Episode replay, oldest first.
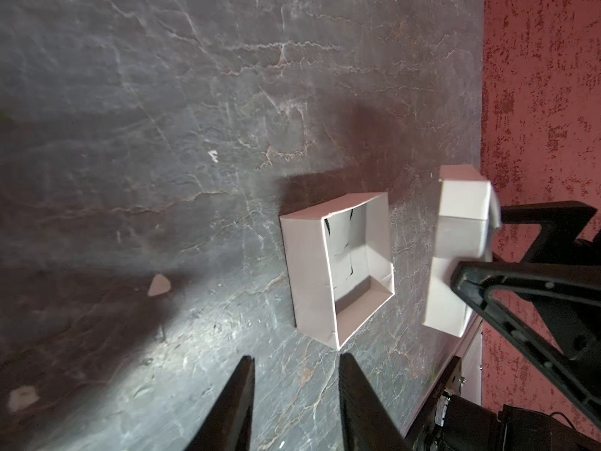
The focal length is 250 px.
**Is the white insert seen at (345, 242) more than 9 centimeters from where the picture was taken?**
Yes

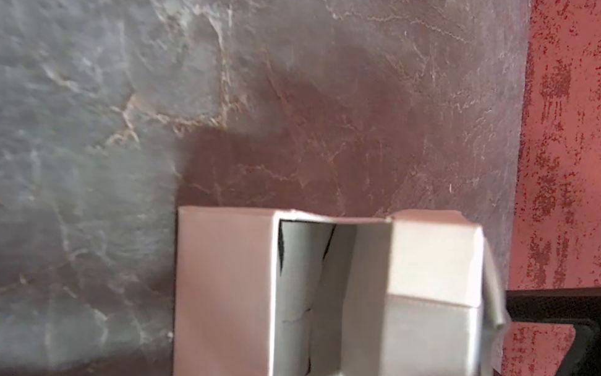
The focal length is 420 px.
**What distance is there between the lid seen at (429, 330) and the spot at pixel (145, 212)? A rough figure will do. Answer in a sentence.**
Taking depth into account, the lid seen at (429, 330) and the spot at pixel (145, 212) are 7 centimeters apart.

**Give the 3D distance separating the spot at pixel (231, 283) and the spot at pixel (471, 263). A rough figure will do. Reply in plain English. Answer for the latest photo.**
Straight-line distance, the spot at pixel (231, 283) to the spot at pixel (471, 263): 5 centimeters.

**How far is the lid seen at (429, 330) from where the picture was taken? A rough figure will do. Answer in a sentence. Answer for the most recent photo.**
The distance between the lens and the lid seen at (429, 330) is 9 centimeters.

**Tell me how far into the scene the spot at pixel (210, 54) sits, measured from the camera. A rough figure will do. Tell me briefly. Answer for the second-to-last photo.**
The spot at pixel (210, 54) sits 12 centimeters from the camera.

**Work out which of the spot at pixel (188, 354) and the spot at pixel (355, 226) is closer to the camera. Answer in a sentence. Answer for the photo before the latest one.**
Looking at the spot at pixel (188, 354) and the spot at pixel (355, 226), the camera sits closer to the spot at pixel (188, 354).

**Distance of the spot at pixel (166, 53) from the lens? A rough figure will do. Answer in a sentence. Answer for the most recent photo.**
The spot at pixel (166, 53) has a depth from the camera of 11 centimeters.

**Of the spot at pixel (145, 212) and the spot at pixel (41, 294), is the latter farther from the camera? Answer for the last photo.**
No

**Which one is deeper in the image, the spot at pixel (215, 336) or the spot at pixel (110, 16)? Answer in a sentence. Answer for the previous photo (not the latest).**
Out of the spot at pixel (110, 16) and the spot at pixel (215, 336), the one further from the camera is the spot at pixel (215, 336).

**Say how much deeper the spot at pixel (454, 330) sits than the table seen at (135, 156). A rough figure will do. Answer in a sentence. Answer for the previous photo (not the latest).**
Subtracting the depth of the table seen at (135, 156) from that of the spot at pixel (454, 330) gives 3 centimeters.

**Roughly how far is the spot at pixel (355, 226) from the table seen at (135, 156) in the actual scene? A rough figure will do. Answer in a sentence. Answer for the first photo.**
Measured in 3D, the distance from the spot at pixel (355, 226) to the table seen at (135, 156) is 14 centimeters.

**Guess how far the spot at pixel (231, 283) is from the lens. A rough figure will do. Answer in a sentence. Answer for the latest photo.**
The spot at pixel (231, 283) is at a depth of 10 centimeters.

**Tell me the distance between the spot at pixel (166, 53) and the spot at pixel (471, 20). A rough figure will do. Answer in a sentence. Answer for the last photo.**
Measured in 3D, the distance from the spot at pixel (166, 53) to the spot at pixel (471, 20) is 29 centimeters.

